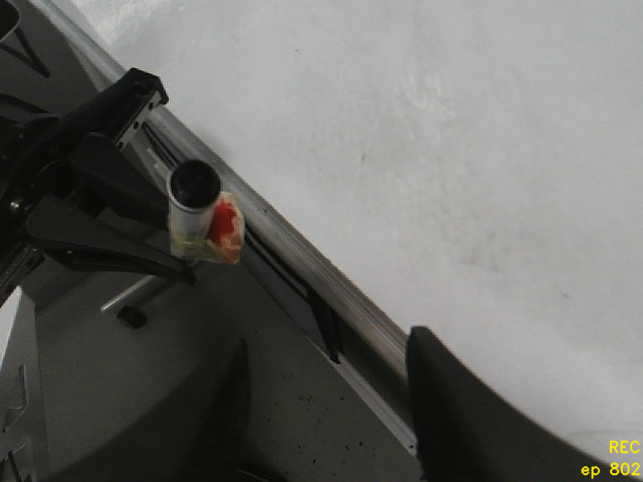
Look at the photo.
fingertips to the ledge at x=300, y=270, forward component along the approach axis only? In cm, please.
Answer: 17.3 cm
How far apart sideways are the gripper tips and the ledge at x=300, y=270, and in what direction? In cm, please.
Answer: left: 1.3 cm
